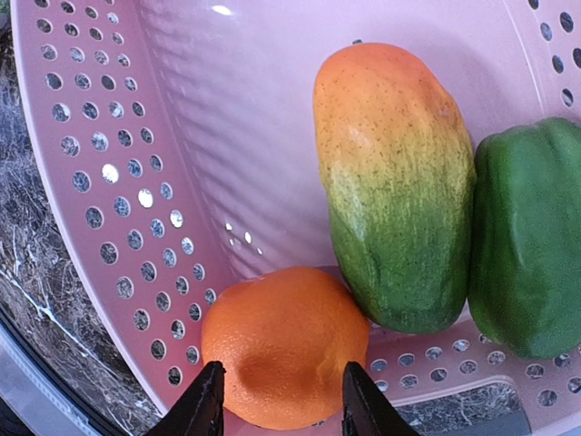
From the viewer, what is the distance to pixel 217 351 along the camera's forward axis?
105 millimetres

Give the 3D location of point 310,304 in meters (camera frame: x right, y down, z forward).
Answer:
(0.010, 0.031, 0.107)

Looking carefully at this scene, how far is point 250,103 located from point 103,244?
93mm

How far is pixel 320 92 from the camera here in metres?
0.099

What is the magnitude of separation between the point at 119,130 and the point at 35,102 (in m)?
0.041

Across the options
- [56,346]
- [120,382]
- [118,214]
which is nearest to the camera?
[118,214]

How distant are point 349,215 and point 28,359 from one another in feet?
1.648

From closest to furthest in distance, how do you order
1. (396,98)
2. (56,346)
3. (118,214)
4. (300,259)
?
(396,98), (118,214), (300,259), (56,346)

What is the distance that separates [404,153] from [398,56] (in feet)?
0.112

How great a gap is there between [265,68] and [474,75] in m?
0.098

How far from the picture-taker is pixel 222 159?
15.5 centimetres

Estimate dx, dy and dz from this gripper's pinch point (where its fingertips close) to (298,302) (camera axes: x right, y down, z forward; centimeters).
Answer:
(0.5, -2.2, 1.4)

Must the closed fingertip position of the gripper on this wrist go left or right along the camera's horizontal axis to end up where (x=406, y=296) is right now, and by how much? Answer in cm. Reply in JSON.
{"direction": "right", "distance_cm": 4.3}

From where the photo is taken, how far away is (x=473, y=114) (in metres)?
0.116

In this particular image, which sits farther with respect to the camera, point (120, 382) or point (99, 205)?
point (120, 382)

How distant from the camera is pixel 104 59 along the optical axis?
118 mm

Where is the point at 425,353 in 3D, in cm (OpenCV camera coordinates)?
(7.0, 6.6, 13.1)

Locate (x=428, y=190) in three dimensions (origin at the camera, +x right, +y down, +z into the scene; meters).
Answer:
(0.044, -0.009, 0.087)

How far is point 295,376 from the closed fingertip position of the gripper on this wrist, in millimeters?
8

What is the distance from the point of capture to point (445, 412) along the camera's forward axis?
0.553 feet

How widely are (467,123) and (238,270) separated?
13.8 cm

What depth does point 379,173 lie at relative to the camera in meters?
0.091

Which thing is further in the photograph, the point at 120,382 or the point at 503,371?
the point at 120,382

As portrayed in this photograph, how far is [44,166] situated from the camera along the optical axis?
3.36 inches

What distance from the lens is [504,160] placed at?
8.2cm

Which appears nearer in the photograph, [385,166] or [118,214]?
[385,166]

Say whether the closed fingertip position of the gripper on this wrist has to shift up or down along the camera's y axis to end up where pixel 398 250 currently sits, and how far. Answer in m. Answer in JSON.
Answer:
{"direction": "up", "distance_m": 0.042}
